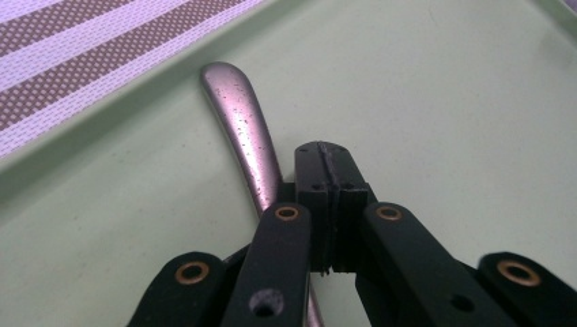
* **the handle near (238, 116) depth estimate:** 109 mm
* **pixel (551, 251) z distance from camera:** 142 mm
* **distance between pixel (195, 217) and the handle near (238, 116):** 39 mm
